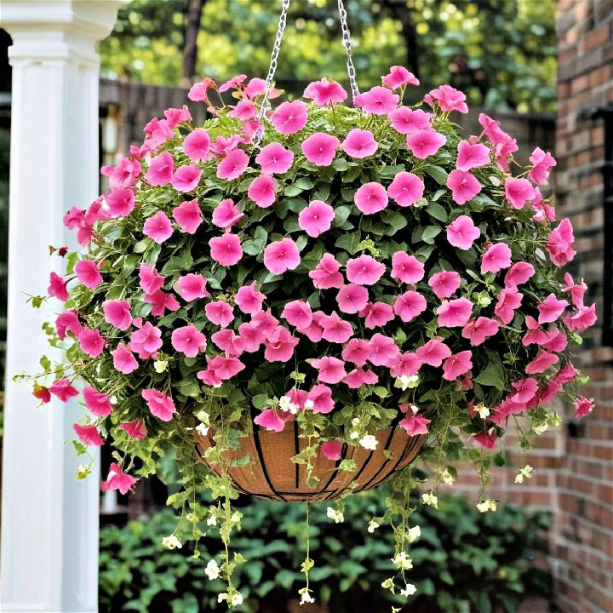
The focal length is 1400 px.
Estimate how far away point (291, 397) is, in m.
1.88
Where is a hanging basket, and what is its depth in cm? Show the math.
Position in the image: (294, 476)
Endpoints: (203, 462), (416, 455)
Size in pixels = √((416 − 203)² + (462 − 455)²) = 213 px
Physical size ≈ 31.0 cm
Depth = focal length × physical size ÷ size in pixels = 1400 × 31.0 ÷ 213 = 203.8 cm
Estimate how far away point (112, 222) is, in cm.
210.6
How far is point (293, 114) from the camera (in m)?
1.96
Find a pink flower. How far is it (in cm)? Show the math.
Position in the image: (377, 100)
Endpoints: (353, 100), (398, 100)
Size in pixels = 398 − 353 = 45 px
Physical size ≈ 6.3 cm
Depth = focal length × physical size ÷ size in pixels = 1400 × 6.3 ÷ 45 = 196.0 cm
